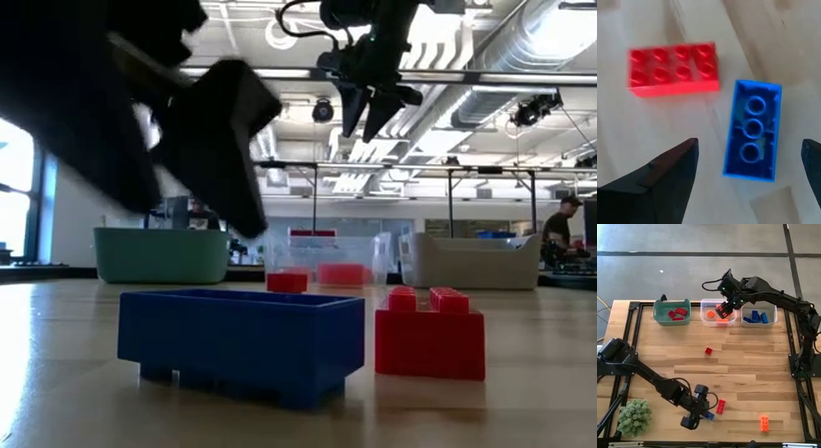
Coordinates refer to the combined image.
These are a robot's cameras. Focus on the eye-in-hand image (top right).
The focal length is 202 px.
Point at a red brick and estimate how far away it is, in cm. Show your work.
Location: (673, 68)
Edges: (628, 73), (718, 66)
Apparent size = sqrt((718 - 628)**2 + (73 - 66)**2) = 90 px
Actual size ~ 6.4 cm
Depth = focal length * actual size / apparent size = 202 * 6.4 / 90 = 14.4 cm
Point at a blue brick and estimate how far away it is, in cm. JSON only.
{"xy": [752, 129], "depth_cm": 13.7}
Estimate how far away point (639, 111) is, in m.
0.158
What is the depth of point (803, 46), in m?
0.178
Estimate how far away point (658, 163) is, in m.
0.073
